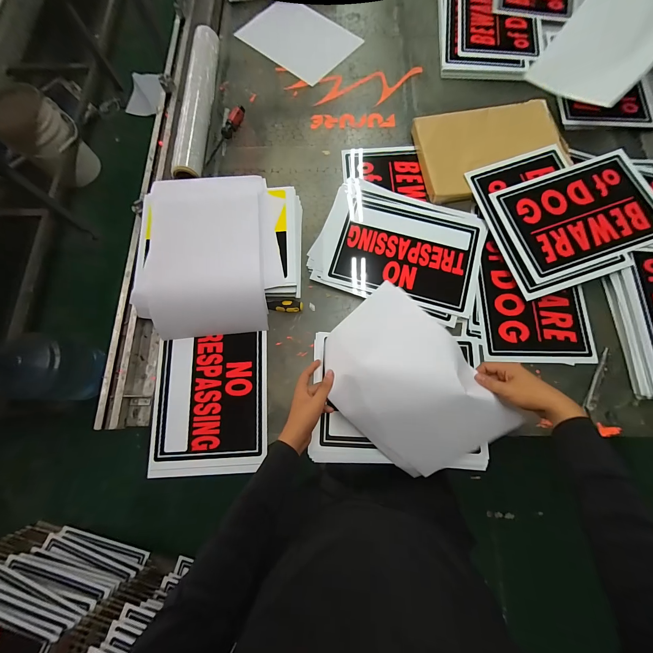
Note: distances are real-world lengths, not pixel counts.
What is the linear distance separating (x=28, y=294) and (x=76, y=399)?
54.5 centimetres

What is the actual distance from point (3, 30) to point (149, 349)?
1.376m

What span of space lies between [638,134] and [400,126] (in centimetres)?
67.1

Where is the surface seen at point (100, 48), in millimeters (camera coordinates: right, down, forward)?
(-1401, -1721, 1789)

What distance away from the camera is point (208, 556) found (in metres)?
0.361

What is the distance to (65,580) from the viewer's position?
936mm

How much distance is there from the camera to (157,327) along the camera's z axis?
662 millimetres

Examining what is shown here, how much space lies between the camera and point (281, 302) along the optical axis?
668 millimetres

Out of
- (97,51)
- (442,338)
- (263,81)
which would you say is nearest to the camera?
(442,338)

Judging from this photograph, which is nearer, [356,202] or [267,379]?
[267,379]

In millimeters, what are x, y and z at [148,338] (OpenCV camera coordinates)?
(-428, 29, 693)

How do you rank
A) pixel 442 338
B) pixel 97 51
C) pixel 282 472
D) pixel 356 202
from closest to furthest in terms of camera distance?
1. pixel 282 472
2. pixel 442 338
3. pixel 356 202
4. pixel 97 51

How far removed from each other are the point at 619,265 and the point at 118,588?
1751 mm

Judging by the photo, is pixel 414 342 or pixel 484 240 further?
pixel 484 240

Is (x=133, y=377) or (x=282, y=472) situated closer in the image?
(x=282, y=472)

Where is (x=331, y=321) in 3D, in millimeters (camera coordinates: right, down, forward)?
(12, -13, 698)

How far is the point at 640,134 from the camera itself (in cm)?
82.6

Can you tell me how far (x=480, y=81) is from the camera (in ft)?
2.849

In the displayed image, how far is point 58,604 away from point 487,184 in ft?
5.589

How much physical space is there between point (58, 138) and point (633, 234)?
2.462 metres

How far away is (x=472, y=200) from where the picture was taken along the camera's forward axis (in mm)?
740

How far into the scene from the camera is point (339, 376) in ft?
1.797

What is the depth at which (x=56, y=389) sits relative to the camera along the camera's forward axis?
1.270 meters
